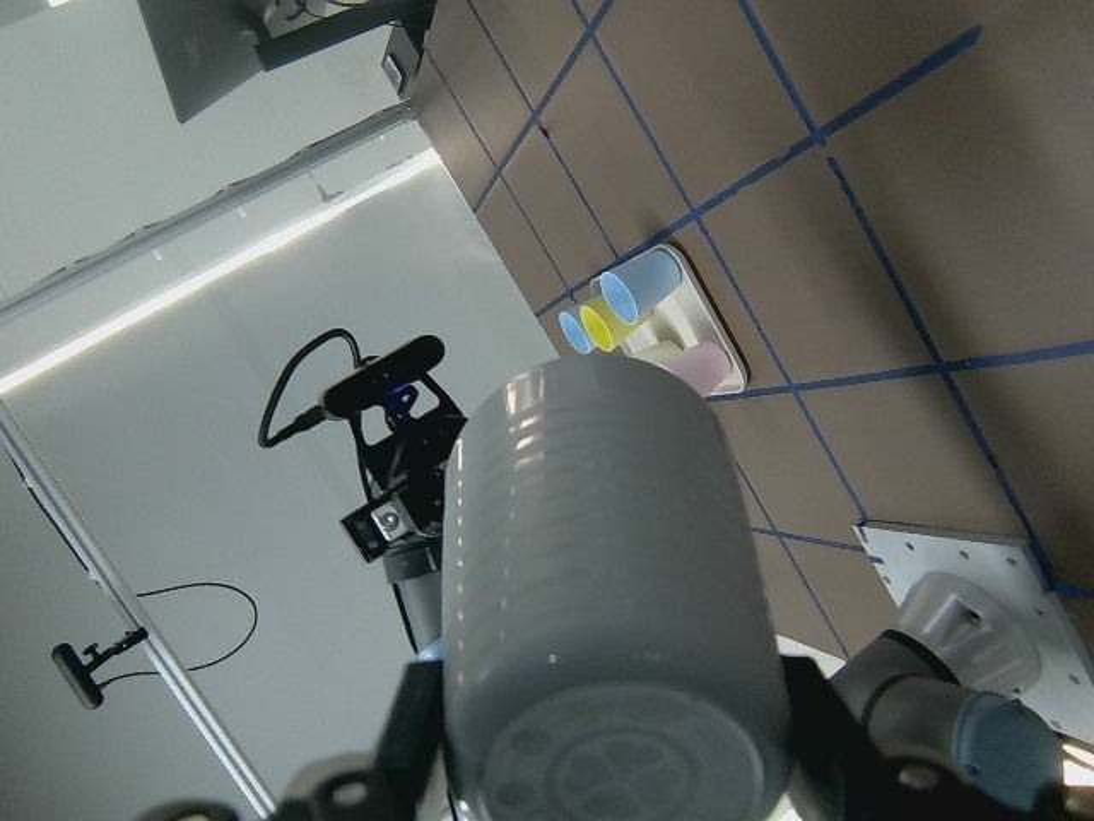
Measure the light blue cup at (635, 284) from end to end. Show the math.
Real size: about 10.2 cm
Endpoints: (610, 305), (672, 256)
Size in the image = sqrt((672 - 610)^2 + (305 - 256)^2) = 79 px
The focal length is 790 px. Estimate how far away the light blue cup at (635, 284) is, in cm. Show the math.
Distance from the camera = focal length * real size / size in the image = 790 * 10.2 / 79 = 102.0 cm
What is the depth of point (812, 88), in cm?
67.7
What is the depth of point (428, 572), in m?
0.61
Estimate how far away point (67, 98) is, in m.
2.12
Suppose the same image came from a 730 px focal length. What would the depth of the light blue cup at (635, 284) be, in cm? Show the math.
Distance from the camera = focal length * real size / size in the image = 730 * 10.2 / 79 = 94.3 cm
